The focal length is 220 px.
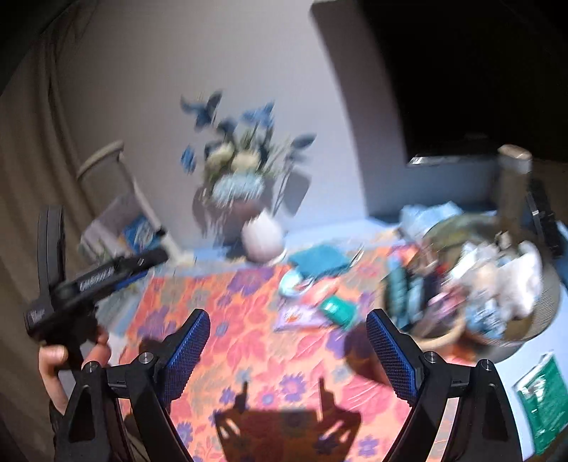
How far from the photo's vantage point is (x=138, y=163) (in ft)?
1.782

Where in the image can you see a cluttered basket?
(490, 284)

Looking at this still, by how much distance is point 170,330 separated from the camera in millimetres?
416

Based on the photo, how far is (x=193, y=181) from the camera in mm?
568

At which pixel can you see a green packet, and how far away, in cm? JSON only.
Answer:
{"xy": [339, 309], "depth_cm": 30.1}

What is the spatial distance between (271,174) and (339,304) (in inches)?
14.21

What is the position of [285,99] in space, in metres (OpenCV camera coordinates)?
(-0.004, -0.335, 0.396)

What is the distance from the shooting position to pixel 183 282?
0.555 m

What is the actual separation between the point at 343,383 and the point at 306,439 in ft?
0.288

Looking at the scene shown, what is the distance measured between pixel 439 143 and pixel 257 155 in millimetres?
353

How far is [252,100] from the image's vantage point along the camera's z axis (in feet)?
1.333

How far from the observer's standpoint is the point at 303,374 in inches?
10.47

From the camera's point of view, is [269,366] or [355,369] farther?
[269,366]

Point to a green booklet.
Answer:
[543, 395]

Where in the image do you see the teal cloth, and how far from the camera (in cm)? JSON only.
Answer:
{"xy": [318, 261], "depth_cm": 40.3}

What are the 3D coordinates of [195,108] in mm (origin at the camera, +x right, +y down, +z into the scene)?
(-227, -357, 426)

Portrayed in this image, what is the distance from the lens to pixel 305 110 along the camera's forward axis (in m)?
0.406

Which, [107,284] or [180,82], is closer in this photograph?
[107,284]

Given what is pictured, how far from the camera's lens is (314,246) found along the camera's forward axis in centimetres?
47.5

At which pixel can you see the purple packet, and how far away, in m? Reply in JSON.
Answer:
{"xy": [302, 316], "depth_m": 0.326}

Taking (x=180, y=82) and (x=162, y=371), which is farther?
(x=180, y=82)

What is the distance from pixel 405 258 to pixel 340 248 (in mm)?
139
